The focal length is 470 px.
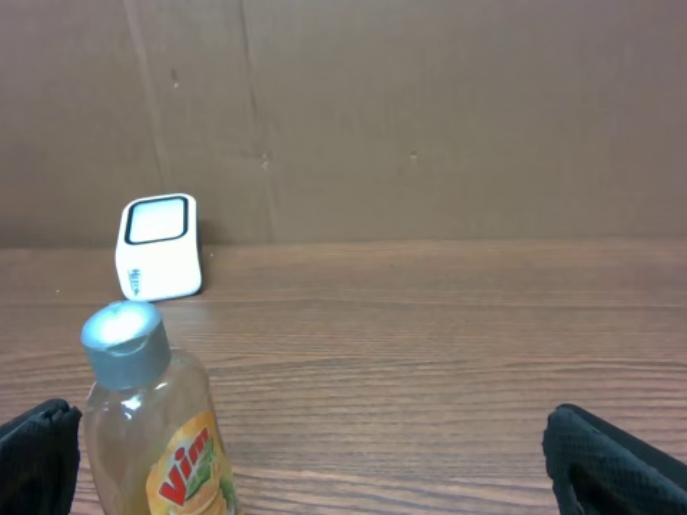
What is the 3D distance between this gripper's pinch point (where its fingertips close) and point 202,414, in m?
0.127

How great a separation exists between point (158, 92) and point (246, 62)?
0.414 feet

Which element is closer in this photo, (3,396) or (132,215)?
(3,396)

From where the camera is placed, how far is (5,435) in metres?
0.073

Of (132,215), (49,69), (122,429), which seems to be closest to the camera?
(122,429)

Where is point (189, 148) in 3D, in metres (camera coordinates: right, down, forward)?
(-0.206, -0.147, 0.612)

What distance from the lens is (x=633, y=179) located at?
568 mm

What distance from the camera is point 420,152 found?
1.907 feet

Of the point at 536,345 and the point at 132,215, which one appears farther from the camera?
the point at 132,215

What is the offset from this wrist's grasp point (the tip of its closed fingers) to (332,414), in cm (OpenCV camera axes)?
(-0.4, 8.4, 25.8)

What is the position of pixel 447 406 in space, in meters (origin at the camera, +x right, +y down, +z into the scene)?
(0.078, 0.113, 0.353)

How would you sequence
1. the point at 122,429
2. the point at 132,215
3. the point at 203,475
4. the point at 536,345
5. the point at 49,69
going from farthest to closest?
the point at 49,69
the point at 132,215
the point at 536,345
the point at 203,475
the point at 122,429

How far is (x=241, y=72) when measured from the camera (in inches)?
22.13

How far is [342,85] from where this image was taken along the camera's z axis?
55.7 cm

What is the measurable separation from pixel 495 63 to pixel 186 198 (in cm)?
39.9

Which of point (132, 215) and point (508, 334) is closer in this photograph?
point (508, 334)

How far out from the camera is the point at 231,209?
64.5 cm

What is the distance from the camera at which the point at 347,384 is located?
38.2cm

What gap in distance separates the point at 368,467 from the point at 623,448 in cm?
25.8

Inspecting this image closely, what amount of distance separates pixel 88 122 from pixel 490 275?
0.557m

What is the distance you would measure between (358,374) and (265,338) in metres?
0.106

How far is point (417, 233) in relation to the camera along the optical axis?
0.630m

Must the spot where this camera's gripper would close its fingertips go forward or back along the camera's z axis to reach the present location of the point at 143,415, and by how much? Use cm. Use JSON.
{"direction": "forward", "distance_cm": 8.9}

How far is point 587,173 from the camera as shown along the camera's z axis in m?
0.571

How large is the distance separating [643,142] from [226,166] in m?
0.510

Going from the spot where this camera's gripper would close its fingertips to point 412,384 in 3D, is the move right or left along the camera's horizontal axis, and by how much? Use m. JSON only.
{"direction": "right", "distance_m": 0.060}

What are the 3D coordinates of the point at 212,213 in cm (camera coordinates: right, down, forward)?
(-18.6, -6.2, 65.2)
